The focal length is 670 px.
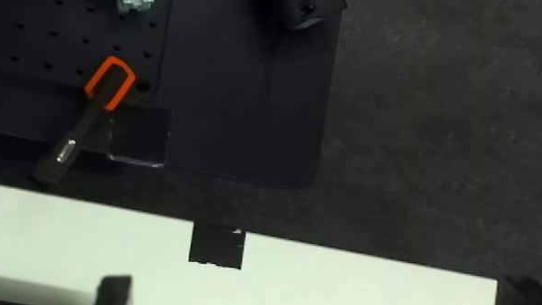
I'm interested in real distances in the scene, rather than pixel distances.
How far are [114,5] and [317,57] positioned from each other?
0.602ft

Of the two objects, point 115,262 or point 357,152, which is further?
point 357,152

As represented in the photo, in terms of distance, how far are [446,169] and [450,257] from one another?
0.198m

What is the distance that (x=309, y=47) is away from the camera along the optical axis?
608mm

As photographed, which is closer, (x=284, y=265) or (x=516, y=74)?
(x=284, y=265)

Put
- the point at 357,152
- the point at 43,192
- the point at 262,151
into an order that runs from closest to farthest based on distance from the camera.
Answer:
the point at 43,192 < the point at 262,151 < the point at 357,152

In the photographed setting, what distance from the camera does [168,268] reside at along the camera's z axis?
0.560 meters

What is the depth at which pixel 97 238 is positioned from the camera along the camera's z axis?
538 millimetres

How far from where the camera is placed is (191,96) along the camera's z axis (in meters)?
0.563

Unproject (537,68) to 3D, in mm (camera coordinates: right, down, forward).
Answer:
(606, -187, 1664)

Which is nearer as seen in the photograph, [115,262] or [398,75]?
[115,262]

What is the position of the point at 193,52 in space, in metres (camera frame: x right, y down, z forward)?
(-0.065, -0.083, 0.567)

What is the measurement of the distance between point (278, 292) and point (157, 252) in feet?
0.385

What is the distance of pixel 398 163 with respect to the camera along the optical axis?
1.523 metres

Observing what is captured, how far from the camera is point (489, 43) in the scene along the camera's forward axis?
5.325 ft

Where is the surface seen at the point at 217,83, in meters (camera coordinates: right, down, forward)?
(-0.046, -0.058, 0.572)

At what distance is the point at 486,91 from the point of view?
1.613 metres

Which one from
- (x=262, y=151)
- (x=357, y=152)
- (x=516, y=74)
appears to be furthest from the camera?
(x=516, y=74)

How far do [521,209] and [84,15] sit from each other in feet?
4.346

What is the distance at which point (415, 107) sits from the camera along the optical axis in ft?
5.076

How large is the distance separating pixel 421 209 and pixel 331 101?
314 millimetres

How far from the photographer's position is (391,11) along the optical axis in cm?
154.1

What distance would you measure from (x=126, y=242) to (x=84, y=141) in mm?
93
